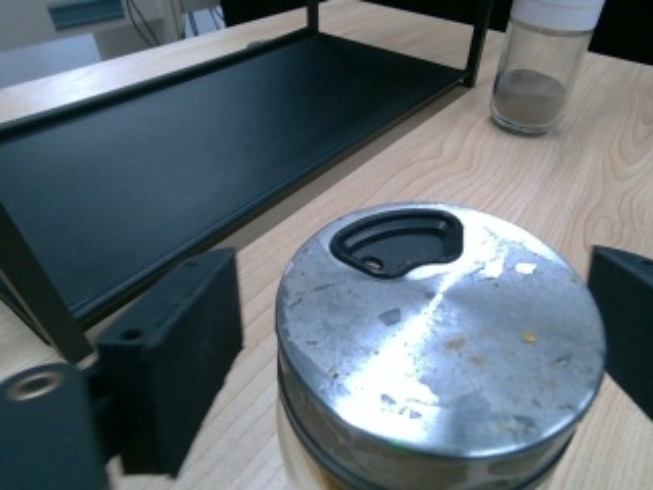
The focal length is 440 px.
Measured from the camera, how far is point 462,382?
0.067 metres

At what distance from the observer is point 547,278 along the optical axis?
7.8 cm

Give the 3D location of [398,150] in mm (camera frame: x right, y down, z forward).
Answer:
(58, -75, 347)

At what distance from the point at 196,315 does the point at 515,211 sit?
0.260 meters

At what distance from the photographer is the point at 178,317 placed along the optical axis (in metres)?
0.073

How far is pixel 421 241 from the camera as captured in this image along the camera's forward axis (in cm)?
8.2

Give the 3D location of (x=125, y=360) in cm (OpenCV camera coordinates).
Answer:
(-2.9, 1.7, 6.7)

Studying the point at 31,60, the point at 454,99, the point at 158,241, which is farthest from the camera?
the point at 31,60

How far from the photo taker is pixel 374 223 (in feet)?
0.278

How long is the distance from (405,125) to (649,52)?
1.670 ft

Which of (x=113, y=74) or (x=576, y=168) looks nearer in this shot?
(x=576, y=168)

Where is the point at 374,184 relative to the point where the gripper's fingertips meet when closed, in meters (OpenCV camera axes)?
(0.015, -0.050, 0.196)

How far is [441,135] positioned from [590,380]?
0.331 metres

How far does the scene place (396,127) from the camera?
0.375 metres

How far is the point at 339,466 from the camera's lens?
0.064m

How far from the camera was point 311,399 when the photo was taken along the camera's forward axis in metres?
0.063

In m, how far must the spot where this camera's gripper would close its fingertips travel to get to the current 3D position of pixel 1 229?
0.117

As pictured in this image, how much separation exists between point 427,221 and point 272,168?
23.0 cm

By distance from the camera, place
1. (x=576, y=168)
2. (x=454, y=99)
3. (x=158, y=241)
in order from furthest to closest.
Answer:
(x=454, y=99) → (x=576, y=168) → (x=158, y=241)

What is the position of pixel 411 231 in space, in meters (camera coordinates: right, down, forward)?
(0.016, -0.003, 0.083)

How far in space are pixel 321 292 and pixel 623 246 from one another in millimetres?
264

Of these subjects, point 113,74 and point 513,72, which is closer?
point 513,72

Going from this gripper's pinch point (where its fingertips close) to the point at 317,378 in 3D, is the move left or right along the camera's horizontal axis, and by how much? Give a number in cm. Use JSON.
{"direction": "left", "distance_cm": 2.0}

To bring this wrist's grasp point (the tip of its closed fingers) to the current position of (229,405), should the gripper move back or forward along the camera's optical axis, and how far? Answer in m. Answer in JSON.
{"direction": "forward", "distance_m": 0.068}

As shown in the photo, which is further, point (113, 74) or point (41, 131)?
point (113, 74)

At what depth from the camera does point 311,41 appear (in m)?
0.498

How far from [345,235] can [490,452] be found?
0.140ft
